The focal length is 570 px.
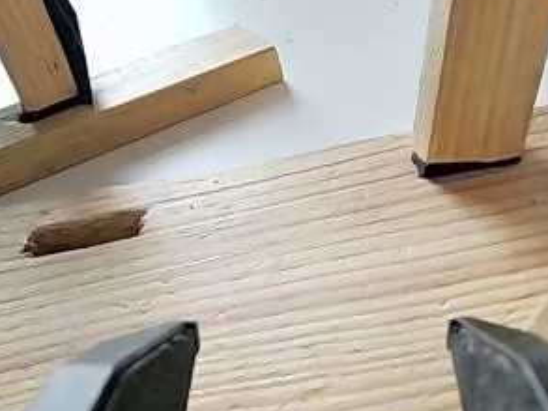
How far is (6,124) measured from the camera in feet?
0.922

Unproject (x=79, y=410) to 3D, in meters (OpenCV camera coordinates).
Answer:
(-0.023, 0.025, 0.069)

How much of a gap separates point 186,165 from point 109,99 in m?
0.053

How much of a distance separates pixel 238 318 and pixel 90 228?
2.98 inches

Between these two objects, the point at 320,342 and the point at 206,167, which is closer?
the point at 320,342

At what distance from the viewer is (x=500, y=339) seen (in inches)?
3.22

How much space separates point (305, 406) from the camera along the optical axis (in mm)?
127

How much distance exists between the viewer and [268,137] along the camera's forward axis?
0.864 feet

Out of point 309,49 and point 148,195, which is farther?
point 309,49

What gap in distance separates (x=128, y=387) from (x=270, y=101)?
0.225 meters

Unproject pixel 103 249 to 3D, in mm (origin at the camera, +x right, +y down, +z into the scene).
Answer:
(-53, 15, 188)

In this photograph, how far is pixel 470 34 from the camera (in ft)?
0.552

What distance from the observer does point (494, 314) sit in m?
0.139

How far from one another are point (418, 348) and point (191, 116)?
190 millimetres

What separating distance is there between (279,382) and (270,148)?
14.0cm

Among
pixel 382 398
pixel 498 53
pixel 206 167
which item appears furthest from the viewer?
pixel 206 167

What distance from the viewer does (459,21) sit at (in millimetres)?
167

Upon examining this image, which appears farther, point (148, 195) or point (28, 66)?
point (28, 66)

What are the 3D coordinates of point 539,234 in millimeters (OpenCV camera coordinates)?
(78, 8, 160)

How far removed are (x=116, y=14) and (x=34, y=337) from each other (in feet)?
0.918

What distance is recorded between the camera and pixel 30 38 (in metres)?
0.274

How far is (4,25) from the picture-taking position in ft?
0.884

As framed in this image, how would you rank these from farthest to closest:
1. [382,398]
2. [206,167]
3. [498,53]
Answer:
[206,167] → [498,53] → [382,398]
